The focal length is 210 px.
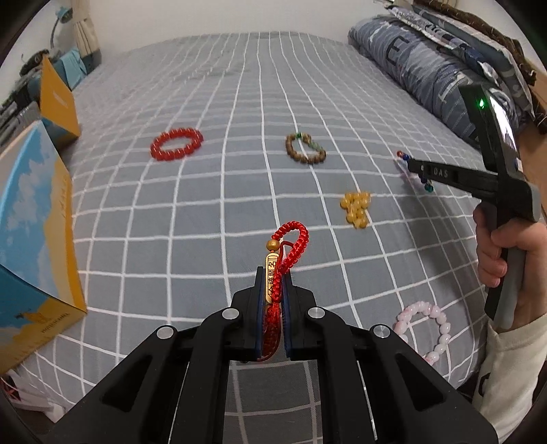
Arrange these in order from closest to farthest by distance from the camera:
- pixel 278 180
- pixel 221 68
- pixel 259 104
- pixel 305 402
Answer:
pixel 305 402
pixel 278 180
pixel 259 104
pixel 221 68

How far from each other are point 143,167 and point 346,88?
53.7cm

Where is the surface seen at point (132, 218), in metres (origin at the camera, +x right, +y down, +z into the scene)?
(-0.144, -0.007, 0.183)

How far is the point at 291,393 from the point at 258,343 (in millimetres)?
89

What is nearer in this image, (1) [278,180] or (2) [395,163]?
(1) [278,180]

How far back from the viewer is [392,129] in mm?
334

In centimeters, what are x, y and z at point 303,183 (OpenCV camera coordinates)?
(3.3, -4.4, 22.1)

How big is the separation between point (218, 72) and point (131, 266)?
1.844ft

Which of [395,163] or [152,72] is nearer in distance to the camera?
[395,163]

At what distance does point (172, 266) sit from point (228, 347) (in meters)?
0.121

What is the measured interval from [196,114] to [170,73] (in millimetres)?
398

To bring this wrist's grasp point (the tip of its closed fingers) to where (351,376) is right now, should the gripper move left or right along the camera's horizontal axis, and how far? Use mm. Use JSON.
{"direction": "right", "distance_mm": 23}

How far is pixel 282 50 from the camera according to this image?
2.077ft

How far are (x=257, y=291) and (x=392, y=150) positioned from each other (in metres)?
0.315

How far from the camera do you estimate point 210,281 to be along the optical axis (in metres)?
0.159

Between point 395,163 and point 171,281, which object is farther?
point 395,163

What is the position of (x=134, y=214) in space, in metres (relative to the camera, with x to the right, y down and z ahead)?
(-0.142, -0.010, 0.186)

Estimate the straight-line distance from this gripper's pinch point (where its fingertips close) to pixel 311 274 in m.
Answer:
0.050

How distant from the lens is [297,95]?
0.385 m

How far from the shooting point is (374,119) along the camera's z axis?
0.350 m

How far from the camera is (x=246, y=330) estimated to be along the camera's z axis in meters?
0.071

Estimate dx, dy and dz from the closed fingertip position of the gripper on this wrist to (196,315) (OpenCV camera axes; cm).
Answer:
(-5.7, 3.4, 1.2)

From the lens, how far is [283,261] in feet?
0.376

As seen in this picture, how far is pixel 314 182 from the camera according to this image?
22.4 centimetres

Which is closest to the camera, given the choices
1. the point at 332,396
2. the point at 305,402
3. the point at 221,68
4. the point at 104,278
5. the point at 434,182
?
the point at 332,396

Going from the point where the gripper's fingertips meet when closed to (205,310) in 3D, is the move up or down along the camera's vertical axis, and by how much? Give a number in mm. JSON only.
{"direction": "down", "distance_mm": 31}

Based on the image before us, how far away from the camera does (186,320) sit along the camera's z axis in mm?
139
